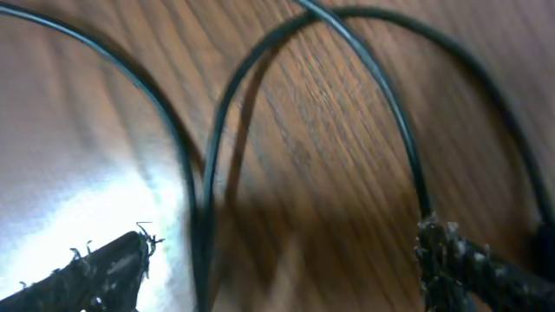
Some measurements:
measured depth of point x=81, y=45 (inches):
4.7
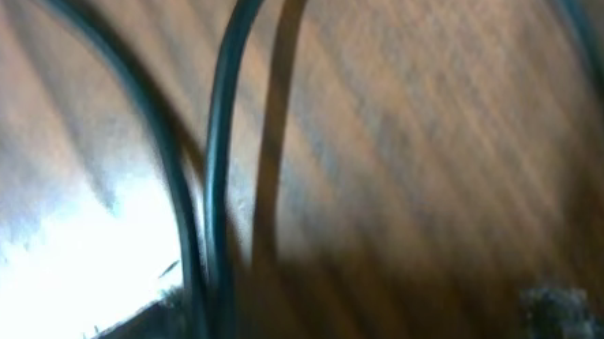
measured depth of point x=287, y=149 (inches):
3.9
